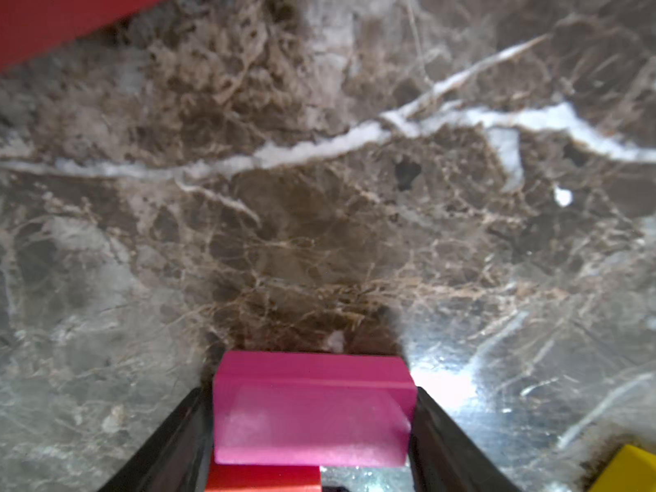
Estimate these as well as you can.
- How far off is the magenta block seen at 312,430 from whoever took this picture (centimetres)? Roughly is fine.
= 8
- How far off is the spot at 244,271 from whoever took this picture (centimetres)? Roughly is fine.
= 9
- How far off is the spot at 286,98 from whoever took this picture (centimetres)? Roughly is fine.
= 8
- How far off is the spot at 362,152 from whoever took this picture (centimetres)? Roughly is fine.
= 8
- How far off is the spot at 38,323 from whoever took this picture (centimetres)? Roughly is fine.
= 8
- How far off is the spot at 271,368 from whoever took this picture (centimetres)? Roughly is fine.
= 8
